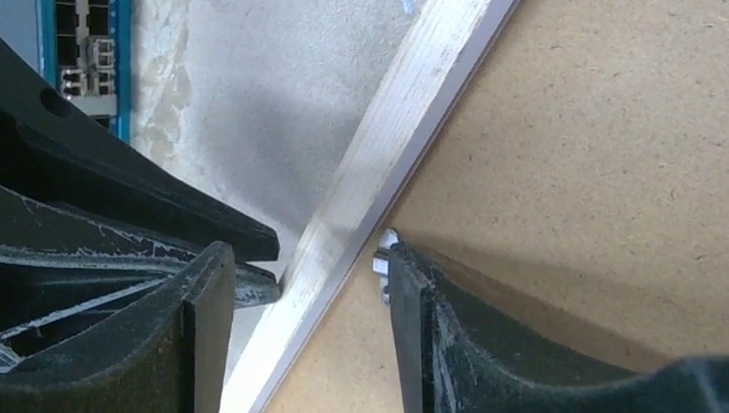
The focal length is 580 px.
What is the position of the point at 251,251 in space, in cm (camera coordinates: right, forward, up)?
(-3.6, 18.2, -1.4)

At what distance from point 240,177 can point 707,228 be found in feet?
0.53

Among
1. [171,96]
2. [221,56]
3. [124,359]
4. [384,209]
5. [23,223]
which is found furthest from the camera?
[171,96]

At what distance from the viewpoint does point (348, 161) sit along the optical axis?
6.08 inches

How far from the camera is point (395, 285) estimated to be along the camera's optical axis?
13.9cm

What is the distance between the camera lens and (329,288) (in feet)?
0.55

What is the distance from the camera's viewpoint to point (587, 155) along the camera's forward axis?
11.8cm

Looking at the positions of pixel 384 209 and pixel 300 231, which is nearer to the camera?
pixel 384 209

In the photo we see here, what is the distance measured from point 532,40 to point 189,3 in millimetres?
161

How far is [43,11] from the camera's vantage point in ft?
0.80

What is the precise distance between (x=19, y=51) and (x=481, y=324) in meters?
0.28

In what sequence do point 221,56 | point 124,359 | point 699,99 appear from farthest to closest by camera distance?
point 221,56 > point 699,99 > point 124,359

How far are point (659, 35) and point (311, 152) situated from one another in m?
0.11

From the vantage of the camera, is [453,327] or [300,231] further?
[300,231]

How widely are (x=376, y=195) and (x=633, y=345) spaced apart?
6.6 cm

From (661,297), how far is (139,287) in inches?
4.96

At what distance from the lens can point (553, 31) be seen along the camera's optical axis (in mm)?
118

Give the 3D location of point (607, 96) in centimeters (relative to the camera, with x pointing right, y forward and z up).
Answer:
(4.6, 11.3, 2.1)

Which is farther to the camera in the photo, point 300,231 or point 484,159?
point 300,231

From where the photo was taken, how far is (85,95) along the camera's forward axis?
267 mm

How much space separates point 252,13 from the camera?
203 mm

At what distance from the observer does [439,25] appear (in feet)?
0.41

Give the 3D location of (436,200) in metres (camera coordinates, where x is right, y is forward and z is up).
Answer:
(0.017, 0.145, 0.002)
